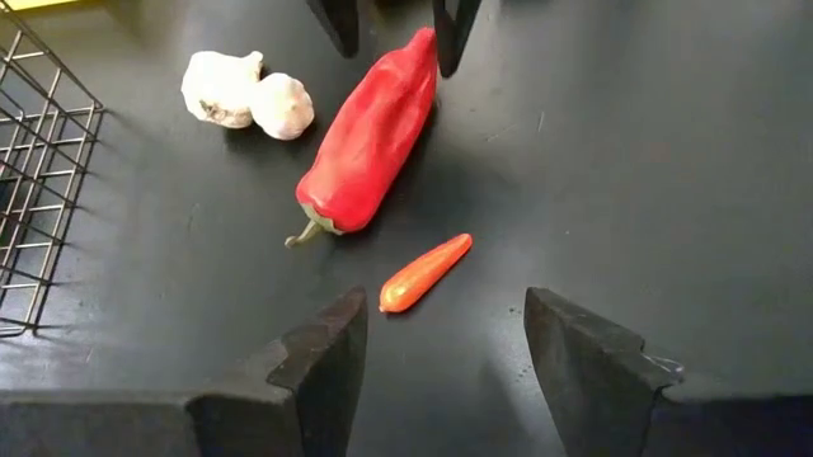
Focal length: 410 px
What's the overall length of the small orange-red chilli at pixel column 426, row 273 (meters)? Around 0.057 m long.
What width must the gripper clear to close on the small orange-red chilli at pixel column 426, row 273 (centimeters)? 1.5 cm, roughly.
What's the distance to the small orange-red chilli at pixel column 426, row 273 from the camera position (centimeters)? Close to 19.7 cm.
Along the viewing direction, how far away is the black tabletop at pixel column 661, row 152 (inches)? Roughly 8.5 in.
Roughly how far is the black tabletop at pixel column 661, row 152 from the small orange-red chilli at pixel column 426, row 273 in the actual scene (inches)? Roughly 5.5 in in a straight line.
